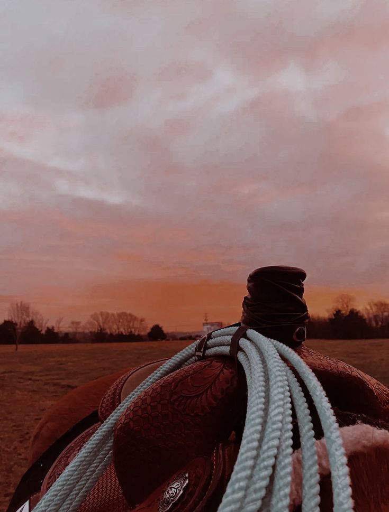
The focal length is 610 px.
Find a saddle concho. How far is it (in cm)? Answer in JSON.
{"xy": [173, 492], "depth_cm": 57.8}
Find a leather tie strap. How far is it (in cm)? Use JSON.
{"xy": [236, 342], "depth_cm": 70.0}
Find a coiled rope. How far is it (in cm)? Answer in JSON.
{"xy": [256, 443], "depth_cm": 54.8}
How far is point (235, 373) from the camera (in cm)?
65.5
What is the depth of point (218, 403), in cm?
61.8
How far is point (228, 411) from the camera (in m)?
0.623
